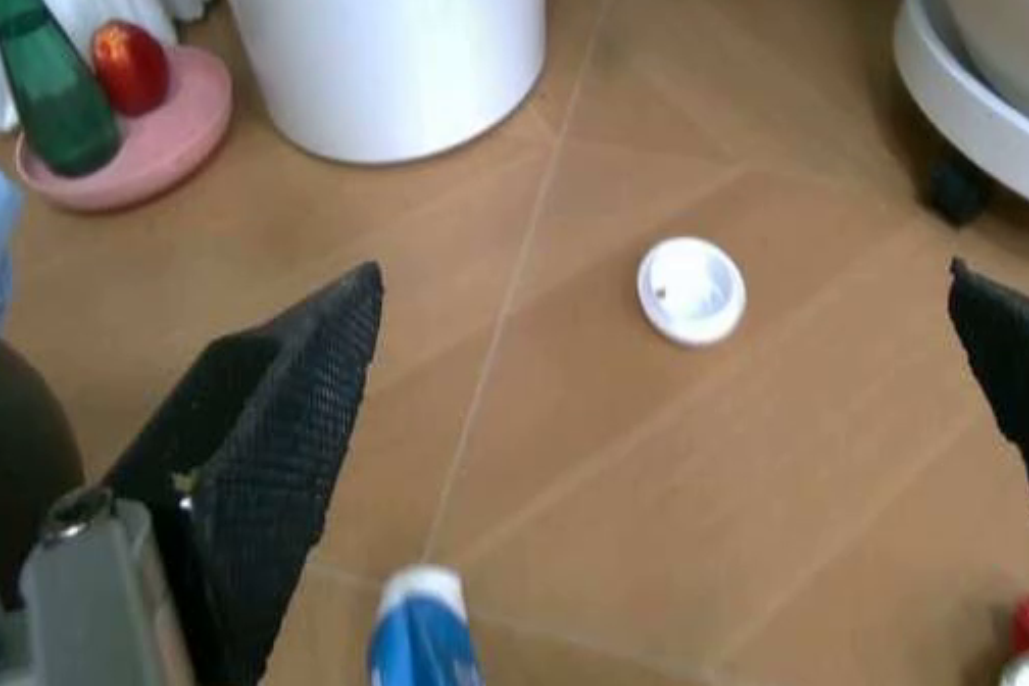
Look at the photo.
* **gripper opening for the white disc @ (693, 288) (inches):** 4
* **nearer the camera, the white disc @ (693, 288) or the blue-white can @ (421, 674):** blue-white can
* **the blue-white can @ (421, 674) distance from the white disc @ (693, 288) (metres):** 0.32
